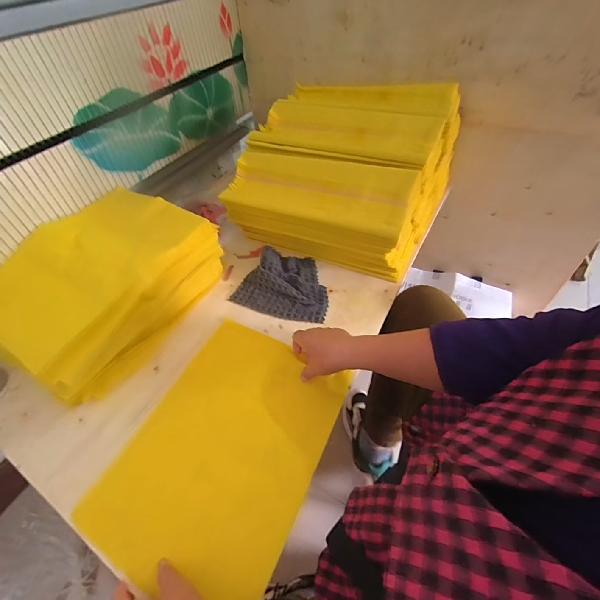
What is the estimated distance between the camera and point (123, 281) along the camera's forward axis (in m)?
0.52

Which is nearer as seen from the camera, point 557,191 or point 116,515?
point 116,515

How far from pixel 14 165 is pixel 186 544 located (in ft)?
2.18

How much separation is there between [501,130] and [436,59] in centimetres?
22.1

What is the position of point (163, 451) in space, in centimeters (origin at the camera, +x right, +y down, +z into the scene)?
(-19.6, 21.5, 45.7)

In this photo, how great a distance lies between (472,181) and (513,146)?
117 mm

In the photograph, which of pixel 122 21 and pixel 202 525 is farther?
pixel 122 21

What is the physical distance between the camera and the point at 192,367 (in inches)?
20.26

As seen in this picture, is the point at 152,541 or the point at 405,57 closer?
the point at 152,541

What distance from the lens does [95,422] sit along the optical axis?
51.1 centimetres

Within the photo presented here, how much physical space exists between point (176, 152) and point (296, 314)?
56.3cm

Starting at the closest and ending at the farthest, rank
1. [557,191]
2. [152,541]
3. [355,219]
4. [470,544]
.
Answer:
[470,544] < [152,541] < [355,219] < [557,191]

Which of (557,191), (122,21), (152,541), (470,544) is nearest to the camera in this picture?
(470,544)

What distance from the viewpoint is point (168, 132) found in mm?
783

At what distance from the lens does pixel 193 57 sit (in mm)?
781

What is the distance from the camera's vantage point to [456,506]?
0.663ft

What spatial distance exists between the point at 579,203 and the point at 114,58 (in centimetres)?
108.7

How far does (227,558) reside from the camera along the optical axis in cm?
38.5

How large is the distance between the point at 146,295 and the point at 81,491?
0.29m

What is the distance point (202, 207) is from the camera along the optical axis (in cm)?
82.4

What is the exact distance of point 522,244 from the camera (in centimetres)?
90.1

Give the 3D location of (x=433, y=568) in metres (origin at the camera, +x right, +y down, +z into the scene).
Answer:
(0.082, 0.166, 0.204)

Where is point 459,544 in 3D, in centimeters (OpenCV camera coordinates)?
(9.4, 14.4, 19.4)
